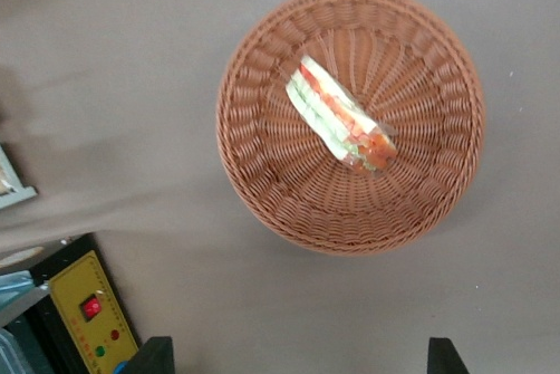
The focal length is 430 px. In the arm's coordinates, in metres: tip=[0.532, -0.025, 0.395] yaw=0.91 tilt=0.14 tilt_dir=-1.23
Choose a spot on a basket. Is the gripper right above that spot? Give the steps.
Basket: pixel (402, 63)
Spot straight below the gripper: (348, 159)
Error right in the image ≈ 0.062 m
Error up in the image ≈ 0.114 m
Image right, in the arm's axes = (cos(yaw), sin(yaw)) = (cos(0.91), sin(0.91)) = (0.614, 0.790)
Image up, in the arm's axes = (-sin(yaw), cos(yaw)) = (-0.790, 0.614)
Move = error right × image right + error up × image up = 0.062 × (0.614, 0.790) + 0.114 × (-0.790, 0.614) = (-0.052, 0.119) m
Goal = tip + move = (0.532, -0.025) + (-0.052, 0.119) = (0.480, 0.094) m
Distance to move = √((-0.052)² + 0.119²) = 0.130 m
Lined up (within 0.02 m)? 0.130 ≥ 0.02, so no
